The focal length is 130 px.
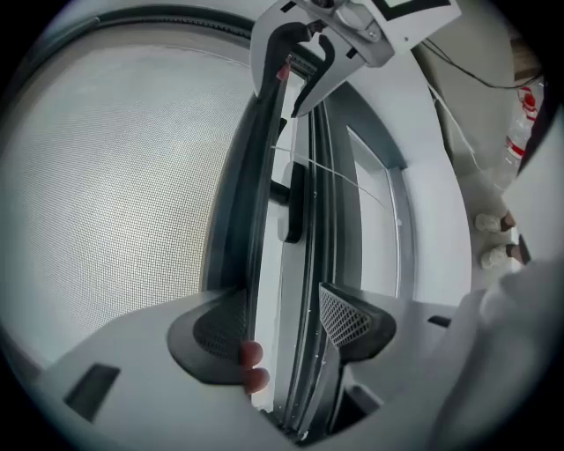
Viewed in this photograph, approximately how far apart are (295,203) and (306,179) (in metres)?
0.040

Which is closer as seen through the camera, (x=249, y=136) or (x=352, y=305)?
(x=352, y=305)

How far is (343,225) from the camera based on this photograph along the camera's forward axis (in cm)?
15.9

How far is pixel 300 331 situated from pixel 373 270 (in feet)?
1.467

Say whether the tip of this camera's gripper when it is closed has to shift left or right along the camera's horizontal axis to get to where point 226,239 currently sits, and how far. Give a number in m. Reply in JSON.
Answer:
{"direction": "left", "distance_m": 0.055}

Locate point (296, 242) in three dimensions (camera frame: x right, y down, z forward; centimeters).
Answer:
(1.8, 2.5, 16.7)

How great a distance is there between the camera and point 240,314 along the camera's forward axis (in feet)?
0.308

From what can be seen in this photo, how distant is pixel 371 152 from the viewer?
56.8cm

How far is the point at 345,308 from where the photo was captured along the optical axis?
0.076 meters

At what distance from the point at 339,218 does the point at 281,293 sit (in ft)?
0.411

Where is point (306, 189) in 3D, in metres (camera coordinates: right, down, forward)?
(0.032, -0.045, 0.174)

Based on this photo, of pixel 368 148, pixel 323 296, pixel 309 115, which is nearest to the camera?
pixel 323 296

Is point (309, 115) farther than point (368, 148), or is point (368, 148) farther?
point (368, 148)

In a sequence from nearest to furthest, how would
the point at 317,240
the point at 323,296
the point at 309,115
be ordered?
1. the point at 323,296
2. the point at 317,240
3. the point at 309,115

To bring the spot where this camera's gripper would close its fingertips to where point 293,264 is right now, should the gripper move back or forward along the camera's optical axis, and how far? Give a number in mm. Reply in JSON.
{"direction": "forward", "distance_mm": 55}

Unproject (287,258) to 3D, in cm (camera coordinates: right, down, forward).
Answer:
(0.7, 4.7, 17.3)

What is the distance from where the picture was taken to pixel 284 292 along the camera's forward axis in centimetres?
16.6

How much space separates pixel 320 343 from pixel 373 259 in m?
0.438

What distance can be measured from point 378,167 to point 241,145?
0.791 m

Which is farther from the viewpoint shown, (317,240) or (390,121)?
(390,121)

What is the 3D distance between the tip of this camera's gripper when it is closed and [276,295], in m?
0.084

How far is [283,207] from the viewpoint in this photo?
174 millimetres

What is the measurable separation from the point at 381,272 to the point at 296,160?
1.829 feet

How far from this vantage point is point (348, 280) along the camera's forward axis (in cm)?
15.3

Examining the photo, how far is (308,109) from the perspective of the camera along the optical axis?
0.118 metres

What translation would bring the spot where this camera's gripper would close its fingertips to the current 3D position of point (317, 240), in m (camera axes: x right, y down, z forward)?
(0.033, -0.034, 0.042)

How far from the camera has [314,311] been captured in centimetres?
13.5
